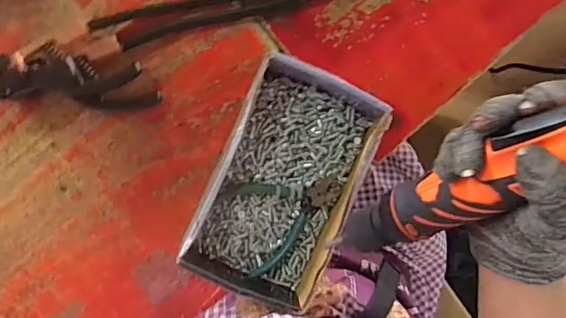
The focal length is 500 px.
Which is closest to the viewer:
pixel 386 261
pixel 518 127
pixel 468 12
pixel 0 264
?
pixel 518 127

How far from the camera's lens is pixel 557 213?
0.250 meters

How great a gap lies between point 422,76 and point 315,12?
12.1 cm

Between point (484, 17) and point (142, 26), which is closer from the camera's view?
point (142, 26)

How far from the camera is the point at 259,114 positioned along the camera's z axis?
1.502 feet

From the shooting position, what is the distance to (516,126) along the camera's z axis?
0.870 ft

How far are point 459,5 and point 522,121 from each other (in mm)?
268

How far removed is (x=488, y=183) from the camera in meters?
0.281

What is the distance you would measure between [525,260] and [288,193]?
21.8 centimetres

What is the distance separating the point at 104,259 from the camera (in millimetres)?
461

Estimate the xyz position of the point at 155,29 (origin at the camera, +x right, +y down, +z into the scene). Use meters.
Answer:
(-0.114, -0.116, 0.456)

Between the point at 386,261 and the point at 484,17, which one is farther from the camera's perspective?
the point at 386,261

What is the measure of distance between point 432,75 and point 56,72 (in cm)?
34.2

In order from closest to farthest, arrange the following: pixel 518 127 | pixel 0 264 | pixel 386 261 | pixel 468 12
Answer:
1. pixel 518 127
2. pixel 0 264
3. pixel 468 12
4. pixel 386 261

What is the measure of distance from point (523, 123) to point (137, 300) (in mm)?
365

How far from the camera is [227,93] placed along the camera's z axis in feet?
1.537

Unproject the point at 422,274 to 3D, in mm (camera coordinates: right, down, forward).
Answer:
(173, 145, 617)

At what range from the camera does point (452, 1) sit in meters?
0.493

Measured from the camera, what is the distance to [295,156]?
0.467 meters

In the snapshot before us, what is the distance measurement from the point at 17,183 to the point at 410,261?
1.421ft

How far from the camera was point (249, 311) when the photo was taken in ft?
1.476

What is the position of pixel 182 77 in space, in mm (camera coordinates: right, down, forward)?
(-92, -74, 461)

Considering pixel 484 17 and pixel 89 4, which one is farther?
pixel 484 17
